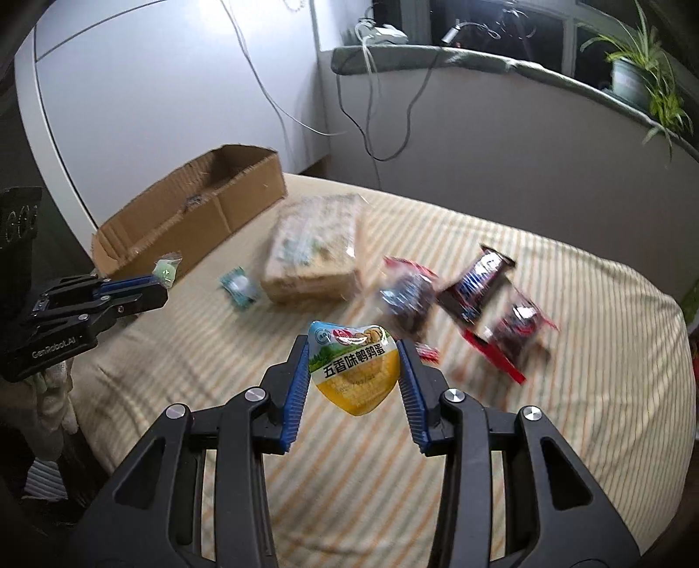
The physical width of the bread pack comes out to 9.0cm.
